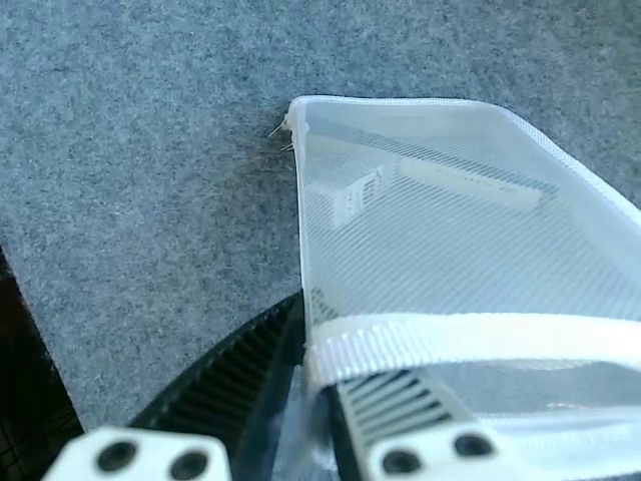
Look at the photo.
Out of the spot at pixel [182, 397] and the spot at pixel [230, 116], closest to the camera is the spot at pixel [182, 397].
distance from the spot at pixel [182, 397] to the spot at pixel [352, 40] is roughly 26.4 centimeters
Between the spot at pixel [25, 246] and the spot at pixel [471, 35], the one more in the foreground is the spot at pixel [25, 246].
